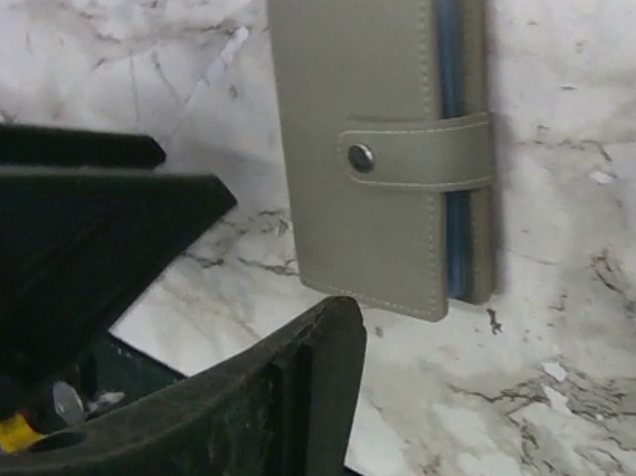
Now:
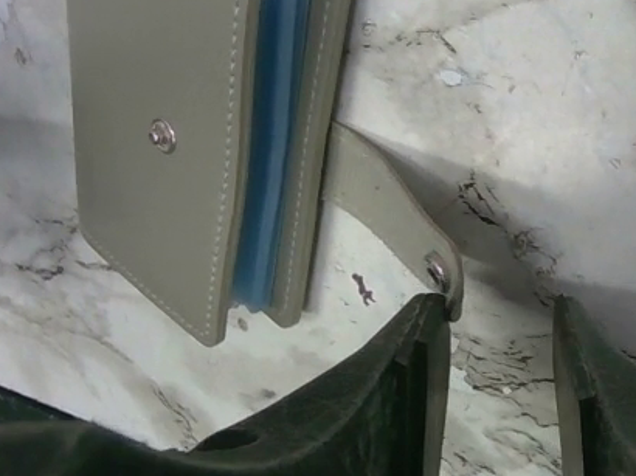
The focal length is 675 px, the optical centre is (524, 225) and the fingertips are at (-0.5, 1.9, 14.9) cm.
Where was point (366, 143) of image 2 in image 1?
[524, 212]
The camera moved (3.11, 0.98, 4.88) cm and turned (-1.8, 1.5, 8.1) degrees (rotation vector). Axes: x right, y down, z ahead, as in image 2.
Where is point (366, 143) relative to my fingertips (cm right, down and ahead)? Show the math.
In image 1: (524, 212)
Lens distortion: small
Corrected for the turn = (524, 212) rotated by (1.8, -1.5, -8.1) degrees = (503, 192)
Parallax in x = 503 − 366 = 137 px
Pixels from centre = 503 − 524 = -21 px
Depth = (focal length × move right − pixels from centre × move ahead) ÷ parallax = (675 × 3.11 − (-21) × 4.88) ÷ 137 = (2099.25 − (-102.48)) ÷ 137 = 2201.73 ÷ 137 = 16.1 cm
Right of the camera = (x − centre x) × depth ÷ focal length = (366 − 524) × 16.1 ÷ 675 = -3.8 cm
Down from the camera = (y − centre y) × depth ÷ focal length = (143 − 225) × 16.1 ÷ 675 = -2.0 cm
Offset = (right, down, depth) − fingertips = (-3.8, -2.0, 16.1) − (-0.5, 1.9, 14.9) = (-3.3, -3.9, 1.2) cm
Would closing now pinch that exact spot? no
